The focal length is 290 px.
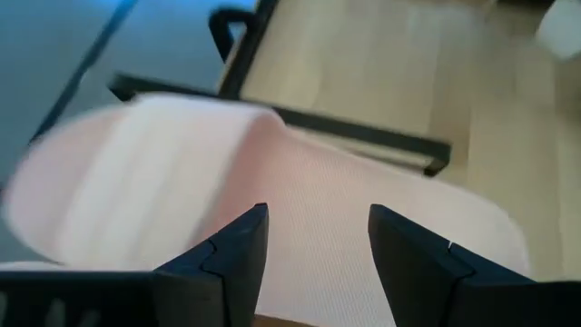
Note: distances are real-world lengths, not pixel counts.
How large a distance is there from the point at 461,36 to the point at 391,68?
0.376 feet

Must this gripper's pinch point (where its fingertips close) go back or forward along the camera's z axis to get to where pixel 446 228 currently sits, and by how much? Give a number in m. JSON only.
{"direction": "forward", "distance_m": 0.158}

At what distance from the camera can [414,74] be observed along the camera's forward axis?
0.386 m

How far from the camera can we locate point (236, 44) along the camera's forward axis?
409 mm

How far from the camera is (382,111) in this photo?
1.204ft

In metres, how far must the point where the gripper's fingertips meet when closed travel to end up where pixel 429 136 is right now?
0.289

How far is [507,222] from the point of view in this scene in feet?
0.899

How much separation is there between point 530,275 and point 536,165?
0.404ft

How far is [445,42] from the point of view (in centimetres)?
40.2

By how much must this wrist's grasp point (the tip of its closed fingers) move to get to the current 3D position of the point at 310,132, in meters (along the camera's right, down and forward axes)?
(0.009, -0.056, 0.203)

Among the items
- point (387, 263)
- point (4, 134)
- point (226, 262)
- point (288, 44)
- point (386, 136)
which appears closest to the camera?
point (226, 262)

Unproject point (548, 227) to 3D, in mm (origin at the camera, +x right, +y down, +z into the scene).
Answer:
(264, 63, 300)

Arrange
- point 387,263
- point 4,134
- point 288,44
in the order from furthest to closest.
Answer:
1. point 4,134
2. point 288,44
3. point 387,263

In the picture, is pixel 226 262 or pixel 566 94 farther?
pixel 566 94

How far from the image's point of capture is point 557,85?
363mm

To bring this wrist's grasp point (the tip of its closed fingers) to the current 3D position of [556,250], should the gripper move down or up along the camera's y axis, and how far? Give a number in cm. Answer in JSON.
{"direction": "down", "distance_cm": 6.5}

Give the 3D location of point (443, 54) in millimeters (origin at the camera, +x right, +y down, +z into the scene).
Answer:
(204, -152, 395)

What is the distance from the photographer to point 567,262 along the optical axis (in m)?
0.285

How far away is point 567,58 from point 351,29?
0.915 ft

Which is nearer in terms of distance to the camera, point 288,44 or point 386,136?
point 386,136

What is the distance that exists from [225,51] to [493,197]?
38.2cm

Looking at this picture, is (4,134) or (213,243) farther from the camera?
(4,134)

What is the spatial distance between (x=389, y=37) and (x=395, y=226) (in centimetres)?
39.8

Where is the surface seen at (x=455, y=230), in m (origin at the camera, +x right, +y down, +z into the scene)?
(0.149, 0.058, 0.268)

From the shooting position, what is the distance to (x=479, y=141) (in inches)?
13.52

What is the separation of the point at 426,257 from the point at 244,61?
15.12 inches

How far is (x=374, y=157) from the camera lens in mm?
332
